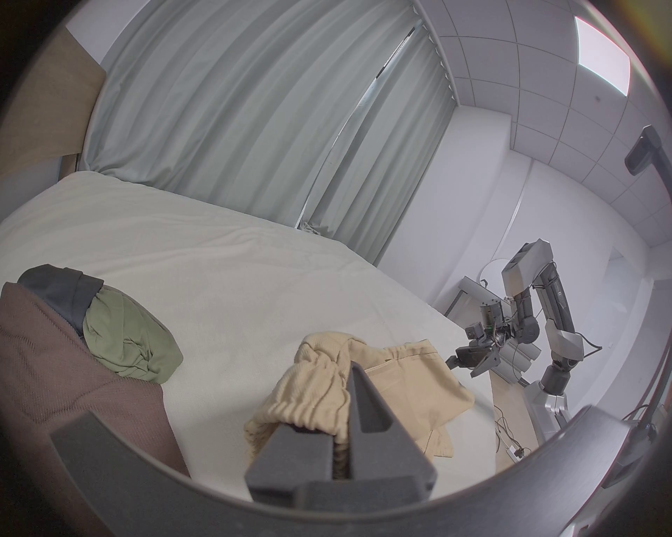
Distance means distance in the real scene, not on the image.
The Euclidean distance from point (371,109) to point (482,276) measures 2.37 m.
Going straight from point (388,165) to point (231,229) covers 1.58 m.
The distance from the camera to point (482,276) comes out to 2.04 m.
Point (413,210) and point (294,108) are 1.77 m apart.
The estimated depth of point (413,210) from the camera is 2.11 m.
Measured from the camera, point (371,109) is 1.13 m away.
Depth-wise, of point (294,108) and point (231,229), the nearer is point (231,229).
